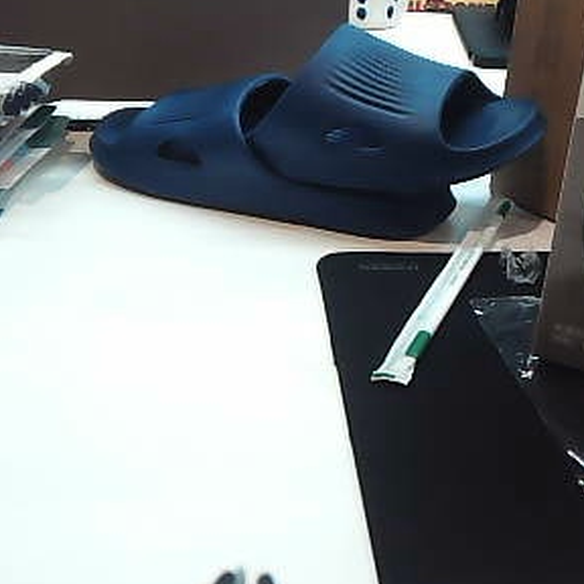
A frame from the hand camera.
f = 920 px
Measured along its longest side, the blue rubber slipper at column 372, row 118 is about 13.7 cm.
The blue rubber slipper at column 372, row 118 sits 56.5 cm from the camera.
